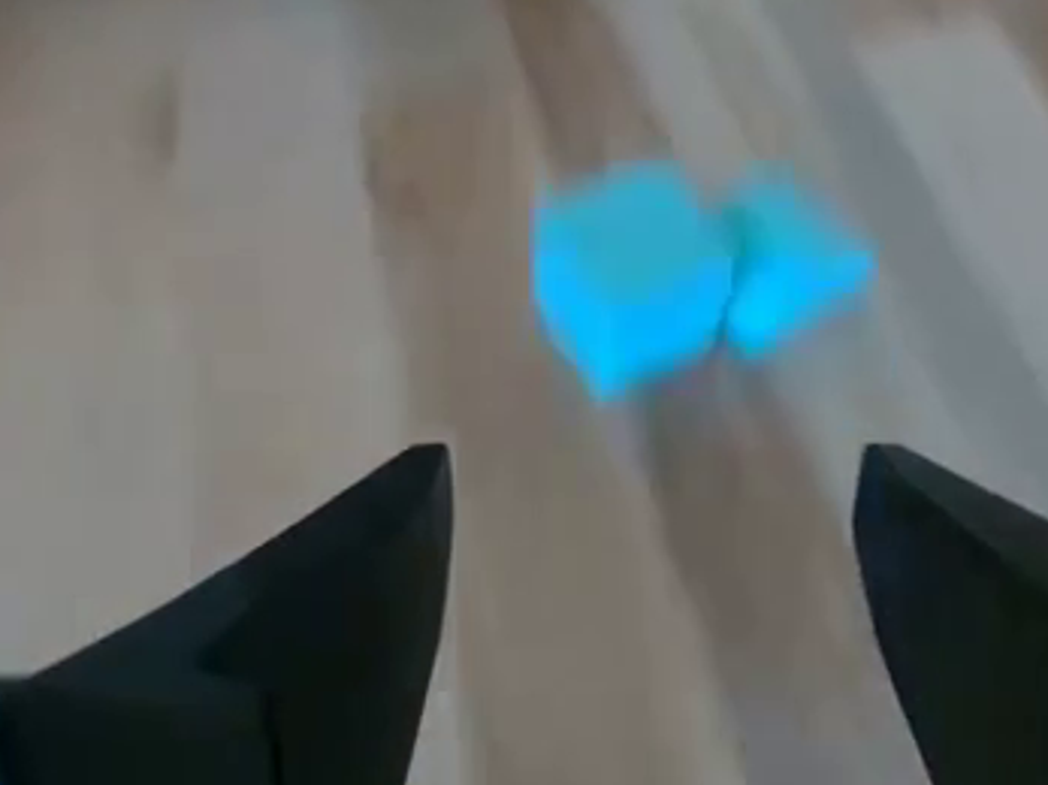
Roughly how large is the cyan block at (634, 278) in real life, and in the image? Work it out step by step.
Actual span ≈ 4.0 cm
Edge pixels: (589, 182), (675, 365)
Apparent span = sqrt((675 - 589)^2 + (365 - 182)^2) = 202 px
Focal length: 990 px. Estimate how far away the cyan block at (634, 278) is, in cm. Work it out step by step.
Depth = focal length * actual span / apparent span = 990 * 4.0 / 202 = 19.6 cm
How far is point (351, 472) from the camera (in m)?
0.187
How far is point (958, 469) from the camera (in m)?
0.190
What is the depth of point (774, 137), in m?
0.238
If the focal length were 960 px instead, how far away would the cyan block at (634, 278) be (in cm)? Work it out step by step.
Depth = focal length * actual span / apparent span = 960 * 4.0 / 202 = 19.0 cm
